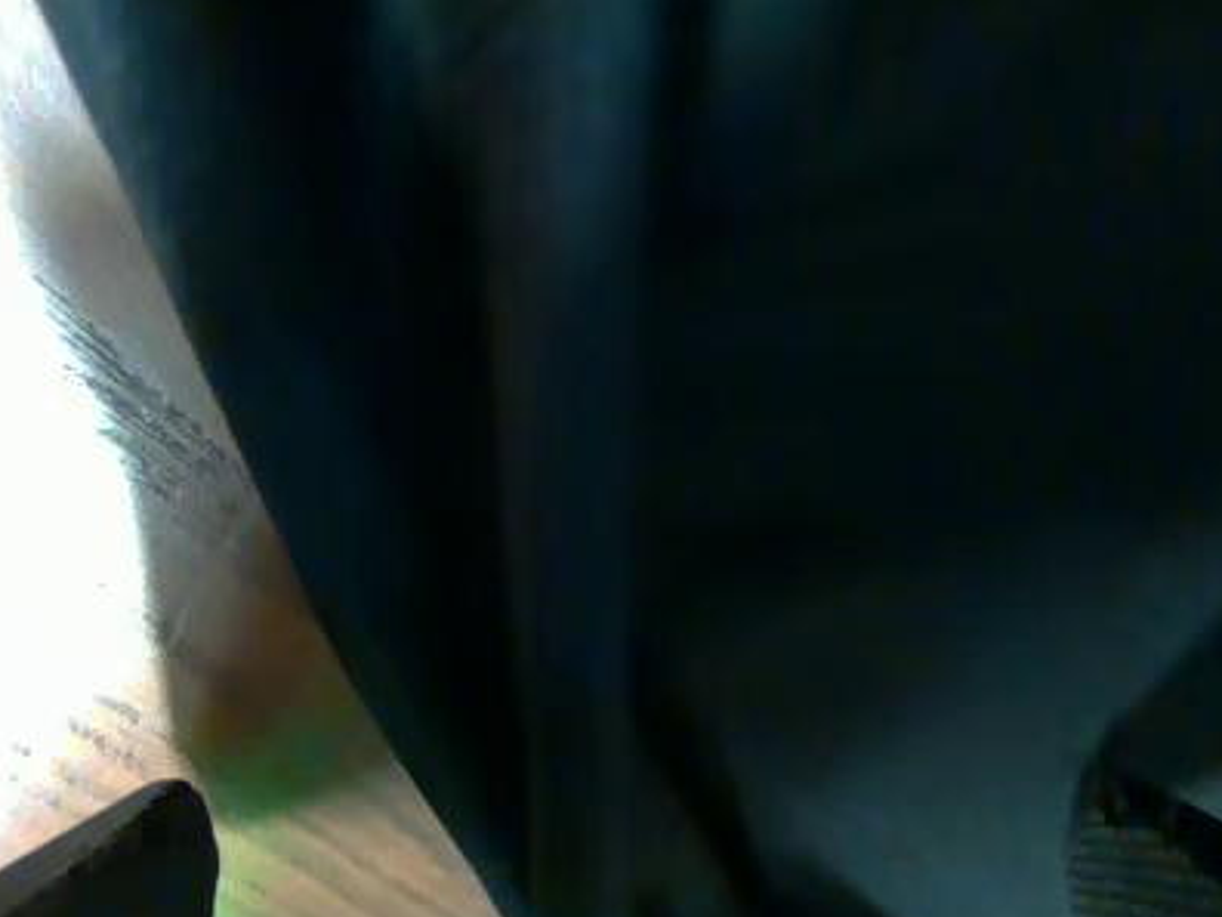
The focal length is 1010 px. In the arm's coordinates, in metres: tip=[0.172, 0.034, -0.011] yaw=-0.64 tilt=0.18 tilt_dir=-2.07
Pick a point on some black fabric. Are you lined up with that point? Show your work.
Black fabric: at (742, 251)
Where the gripper would land: (635, 802)
Gap right in the image ≈ 0.007 m
Gap up in the image ≈ 0.058 m
Image right, in the arm's axes = (cos(yaw), sin(yaw)) = (cos(-0.64), sin(-0.64)) = (0.802, -0.597)
Image up, in the arm's axes = (-sin(yaw), cos(yaw)) = (0.597, 0.802)
Move = gap right × image right + gap up × image up = 0.007 × (0.802, -0.597) + 0.058 × (0.597, 0.802) = (0.040, 0.042) m
New position = tip + move = (0.172, 0.034) + (0.040, 0.042) = (0.212, 0.076) m
Distance to move = √(0.040² + 0.042²) = 0.058 m
Lined up (within 0.02 m)? 0.058 ≥ 0.02, so no
